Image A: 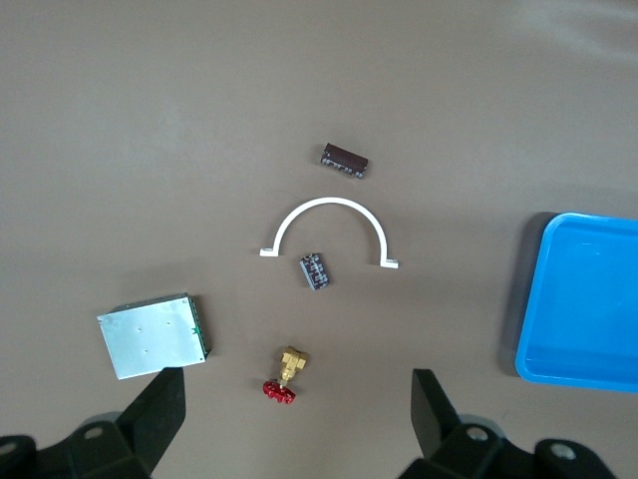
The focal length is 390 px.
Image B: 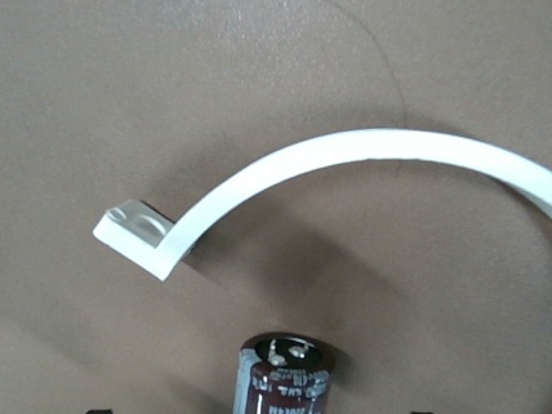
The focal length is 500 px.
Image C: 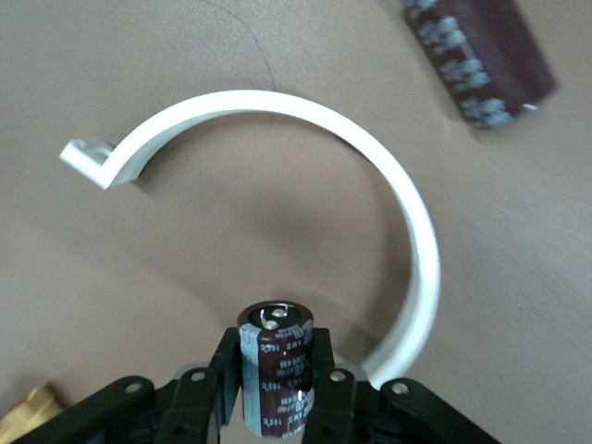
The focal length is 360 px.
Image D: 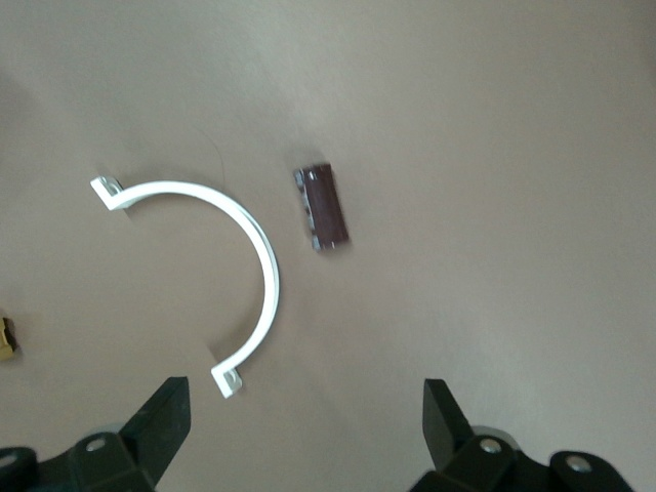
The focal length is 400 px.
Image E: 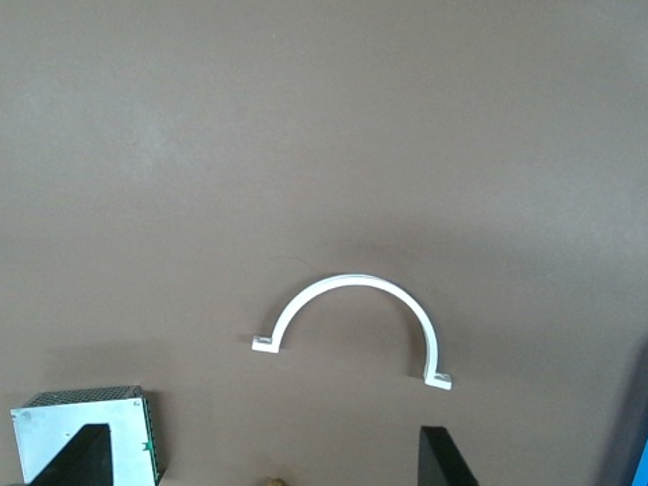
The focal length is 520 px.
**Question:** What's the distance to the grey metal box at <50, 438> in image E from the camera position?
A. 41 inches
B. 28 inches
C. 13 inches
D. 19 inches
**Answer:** D.

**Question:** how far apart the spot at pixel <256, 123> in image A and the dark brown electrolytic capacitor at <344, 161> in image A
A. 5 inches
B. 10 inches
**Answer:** A.

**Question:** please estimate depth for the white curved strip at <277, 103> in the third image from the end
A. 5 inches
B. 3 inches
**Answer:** A.

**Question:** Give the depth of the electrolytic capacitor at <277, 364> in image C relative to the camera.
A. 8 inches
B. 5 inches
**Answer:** B.

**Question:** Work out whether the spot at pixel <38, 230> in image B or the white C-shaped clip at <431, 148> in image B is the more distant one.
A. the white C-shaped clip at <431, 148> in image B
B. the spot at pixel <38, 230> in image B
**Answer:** B.

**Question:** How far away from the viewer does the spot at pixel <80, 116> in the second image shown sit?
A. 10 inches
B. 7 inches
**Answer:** B.

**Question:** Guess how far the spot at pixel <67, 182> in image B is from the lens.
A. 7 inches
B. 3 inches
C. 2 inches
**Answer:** A.

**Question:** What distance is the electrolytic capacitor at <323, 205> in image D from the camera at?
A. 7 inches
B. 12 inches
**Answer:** B.

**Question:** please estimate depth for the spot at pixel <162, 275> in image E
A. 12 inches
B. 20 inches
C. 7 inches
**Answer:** B.

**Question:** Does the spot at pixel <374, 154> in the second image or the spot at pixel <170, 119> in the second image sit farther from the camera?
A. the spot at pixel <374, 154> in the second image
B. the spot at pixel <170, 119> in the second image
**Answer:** B.

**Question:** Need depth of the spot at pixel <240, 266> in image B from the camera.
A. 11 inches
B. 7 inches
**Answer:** B.

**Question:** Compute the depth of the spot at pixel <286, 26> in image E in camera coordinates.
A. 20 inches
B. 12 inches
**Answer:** A.

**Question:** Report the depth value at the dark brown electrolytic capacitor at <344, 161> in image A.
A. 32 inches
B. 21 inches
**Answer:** B.

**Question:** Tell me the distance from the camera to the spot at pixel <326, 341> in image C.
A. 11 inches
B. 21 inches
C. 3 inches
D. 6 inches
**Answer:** D.

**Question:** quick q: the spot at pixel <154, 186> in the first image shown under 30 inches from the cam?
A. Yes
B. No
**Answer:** A.

